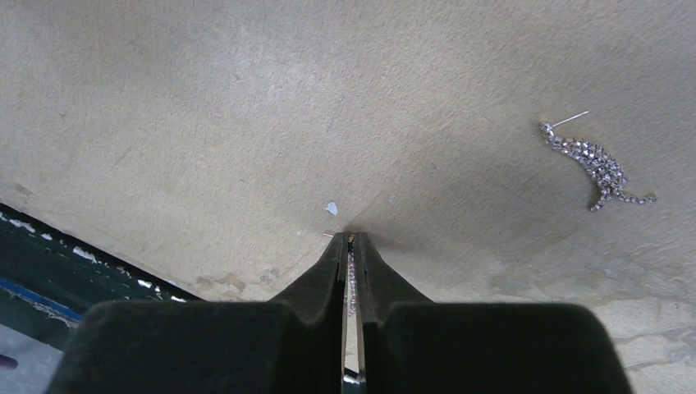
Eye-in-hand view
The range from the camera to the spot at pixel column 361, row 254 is 11.4 centimeters.
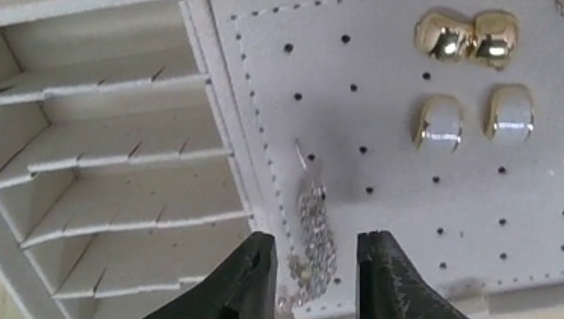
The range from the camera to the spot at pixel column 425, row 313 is 9.4 centimeters.
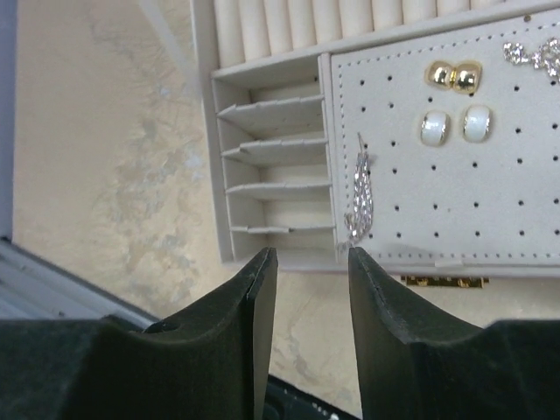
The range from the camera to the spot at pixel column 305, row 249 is 20.2 centimeters.
